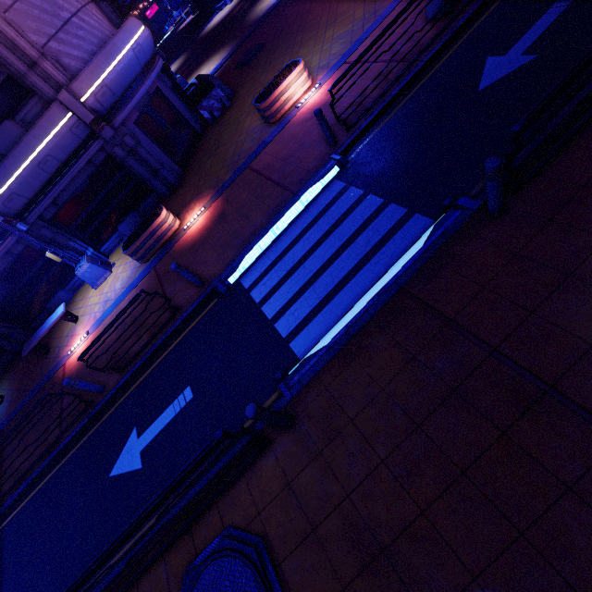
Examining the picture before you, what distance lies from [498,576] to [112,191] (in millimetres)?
15959

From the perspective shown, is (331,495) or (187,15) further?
(187,15)

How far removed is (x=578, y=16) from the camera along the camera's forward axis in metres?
6.24

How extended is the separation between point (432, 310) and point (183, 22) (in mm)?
61211

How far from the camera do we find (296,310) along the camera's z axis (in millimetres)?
6562

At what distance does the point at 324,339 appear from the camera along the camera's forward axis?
5707 mm

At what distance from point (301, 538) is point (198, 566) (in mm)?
1914

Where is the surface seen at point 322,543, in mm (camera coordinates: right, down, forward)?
(364, 3412, 4082)

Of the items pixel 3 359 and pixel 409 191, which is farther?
pixel 3 359

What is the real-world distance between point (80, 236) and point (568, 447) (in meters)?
16.5

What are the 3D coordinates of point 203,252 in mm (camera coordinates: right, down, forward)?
(-2996, -1416, 9539)

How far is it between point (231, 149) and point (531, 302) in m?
11.8

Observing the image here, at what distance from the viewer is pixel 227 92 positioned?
599 inches

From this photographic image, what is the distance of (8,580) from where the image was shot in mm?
7402

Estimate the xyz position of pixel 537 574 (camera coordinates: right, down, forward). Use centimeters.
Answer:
(244, 281, 298)

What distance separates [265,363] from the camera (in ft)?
20.7

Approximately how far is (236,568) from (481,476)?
375 cm

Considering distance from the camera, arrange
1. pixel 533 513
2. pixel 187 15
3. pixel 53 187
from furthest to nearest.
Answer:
pixel 187 15 > pixel 53 187 > pixel 533 513

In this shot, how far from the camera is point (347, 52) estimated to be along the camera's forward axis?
1073cm

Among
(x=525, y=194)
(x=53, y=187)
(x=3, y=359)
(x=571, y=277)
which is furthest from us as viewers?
(x=3, y=359)

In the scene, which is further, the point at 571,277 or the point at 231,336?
the point at 231,336

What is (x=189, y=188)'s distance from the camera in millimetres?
12695

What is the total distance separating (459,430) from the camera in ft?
12.7
